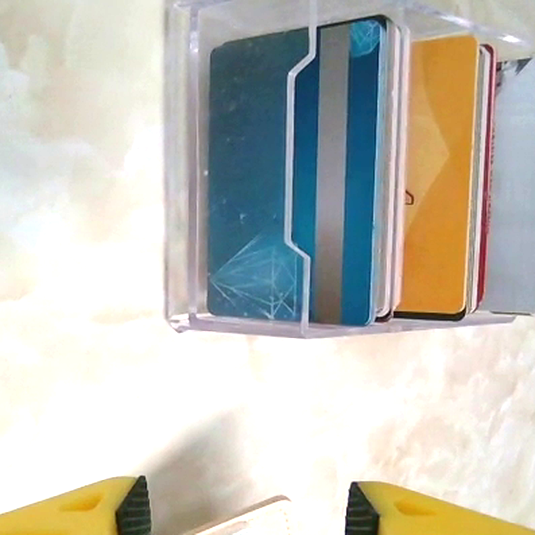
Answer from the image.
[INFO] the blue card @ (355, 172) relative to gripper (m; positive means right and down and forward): +0.030, -0.041, +0.084
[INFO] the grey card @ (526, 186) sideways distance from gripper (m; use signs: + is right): +0.093
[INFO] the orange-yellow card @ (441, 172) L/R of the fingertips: right
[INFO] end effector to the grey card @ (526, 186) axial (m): 0.109
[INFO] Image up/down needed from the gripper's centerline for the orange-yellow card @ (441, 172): up
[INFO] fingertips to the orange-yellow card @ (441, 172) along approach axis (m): 0.098
